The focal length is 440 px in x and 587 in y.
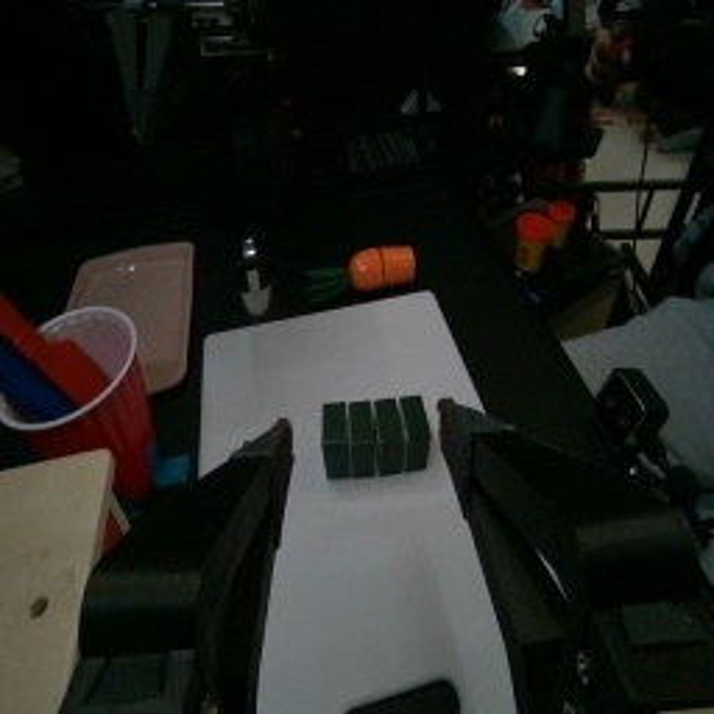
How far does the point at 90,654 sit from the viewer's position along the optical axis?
0.225 ft

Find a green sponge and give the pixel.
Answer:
(372, 439)

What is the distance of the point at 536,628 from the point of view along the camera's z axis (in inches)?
4.02

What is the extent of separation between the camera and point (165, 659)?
69 millimetres

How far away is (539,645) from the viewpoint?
101mm

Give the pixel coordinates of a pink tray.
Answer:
(135, 280)

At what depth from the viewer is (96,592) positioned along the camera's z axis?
0.229 ft

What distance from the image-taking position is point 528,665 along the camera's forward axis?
9.9 cm
